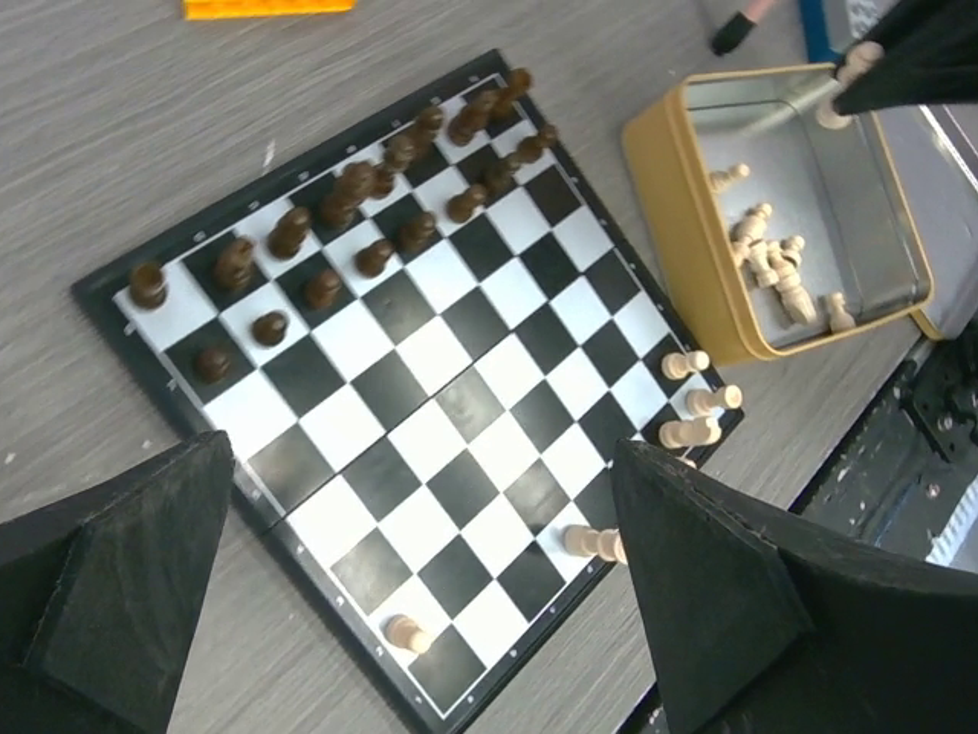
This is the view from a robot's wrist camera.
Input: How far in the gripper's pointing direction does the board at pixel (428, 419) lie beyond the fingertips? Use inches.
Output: 4.7 inches from the fingertips.
